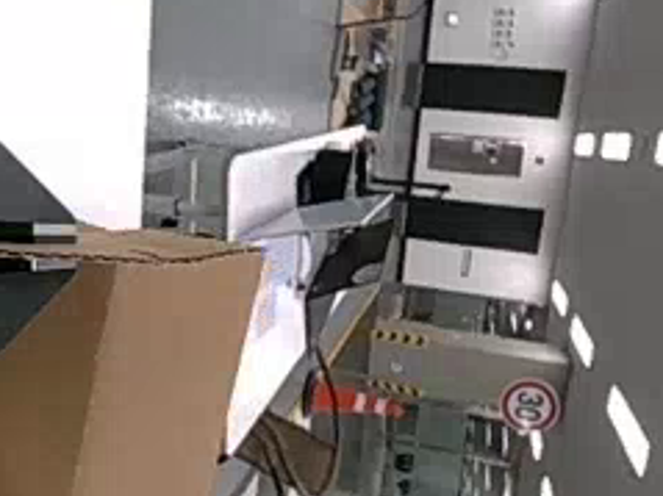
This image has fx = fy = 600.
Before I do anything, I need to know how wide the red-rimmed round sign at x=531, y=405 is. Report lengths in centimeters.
46.5
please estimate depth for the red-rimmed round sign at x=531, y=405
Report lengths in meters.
5.012
